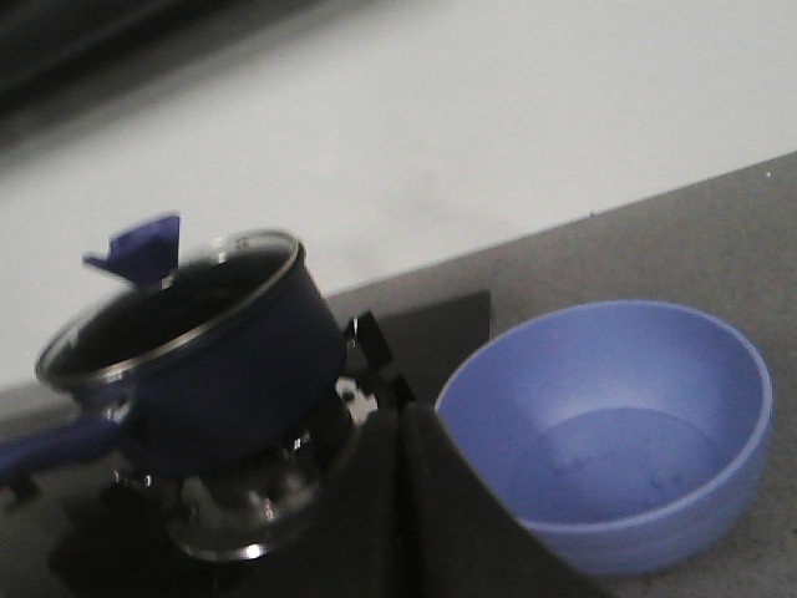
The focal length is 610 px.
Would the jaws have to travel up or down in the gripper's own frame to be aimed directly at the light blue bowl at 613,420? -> down
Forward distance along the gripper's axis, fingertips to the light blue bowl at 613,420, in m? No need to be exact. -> 0.19
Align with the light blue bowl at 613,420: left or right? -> right
